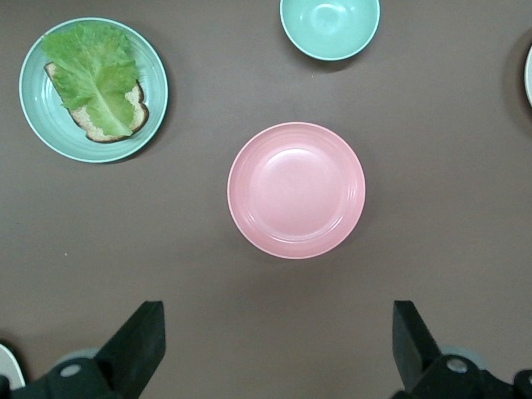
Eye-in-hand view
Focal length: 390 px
Looking at the image, the blue plate @ 51,121 is positioned relative to the pink plate @ 297,181 in this vertical direction: up.
Moving the pink plate @ 297,181 over to the blue plate @ 51,121 requires a horizontal shift in the frame to the left.
